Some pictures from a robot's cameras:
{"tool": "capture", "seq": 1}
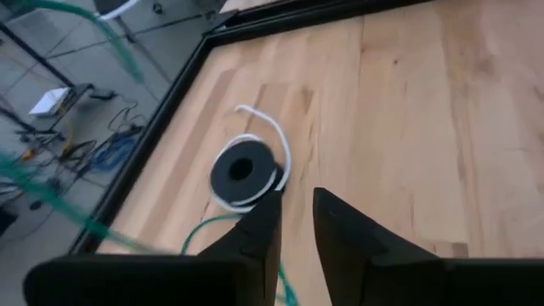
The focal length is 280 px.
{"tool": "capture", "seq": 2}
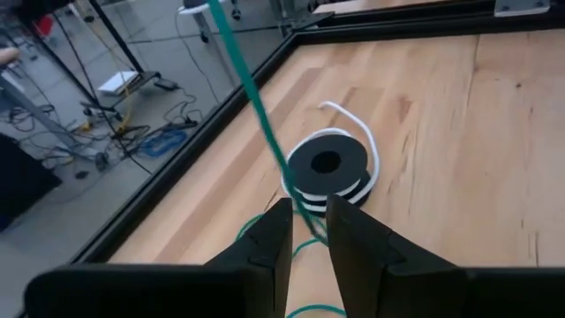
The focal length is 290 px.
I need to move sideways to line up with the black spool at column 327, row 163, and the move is 2.6 centimeters to the right.
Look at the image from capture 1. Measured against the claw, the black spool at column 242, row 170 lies left.
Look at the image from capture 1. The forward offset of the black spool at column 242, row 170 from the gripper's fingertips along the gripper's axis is 15.2 centimeters.
